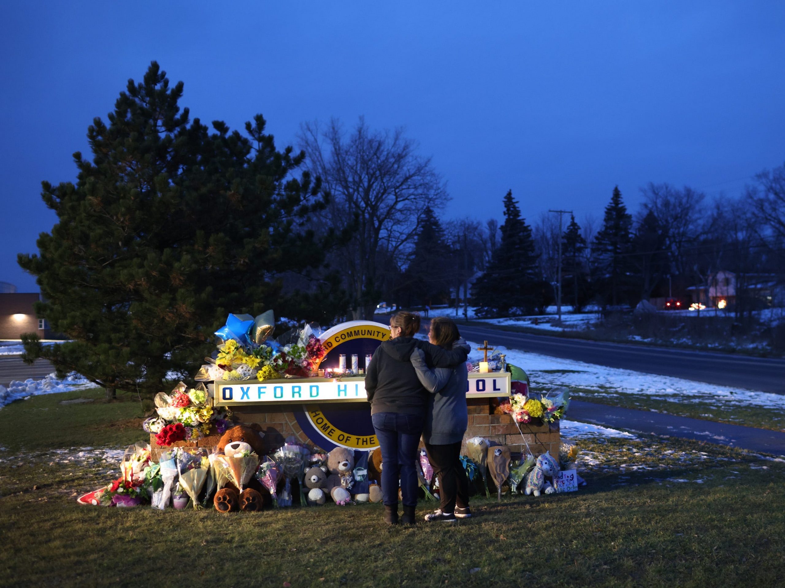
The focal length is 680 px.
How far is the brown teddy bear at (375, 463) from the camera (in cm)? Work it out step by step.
Edges: (378, 447), (378, 483)
Physical size ≈ 34.6 cm
Apparent size = 483 - 447 = 36 px
Depth = focal length * physical size / apparent size = 680 * 34.6 / 36 = 653.6 cm
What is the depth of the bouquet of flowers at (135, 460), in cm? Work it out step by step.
Edges: (147, 443), (122, 477)
Physical size ≈ 38.7 cm
Apparent size = sqrt((147 - 122)^2 + (477 - 443)^2) = 42 px
Depth = focal length * physical size / apparent size = 680 * 38.7 / 42 = 626.6 cm
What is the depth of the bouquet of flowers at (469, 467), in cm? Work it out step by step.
Edges: (462, 455), (473, 481)
Physical size ≈ 25.9 cm
Apparent size = sqrt((473 - 462)^2 + (481 - 455)^2) = 28 px
Depth = focal length * physical size / apparent size = 680 * 25.9 / 28 = 629.0 cm
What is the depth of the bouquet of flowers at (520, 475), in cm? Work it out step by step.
Edges: (534, 456), (511, 490)
Physical size ≈ 37.5 cm
Apparent size = sqrt((534 - 511)^2 + (490 - 456)^2) = 41 px
Depth = focal length * physical size / apparent size = 680 * 37.5 / 41 = 622.0 cm
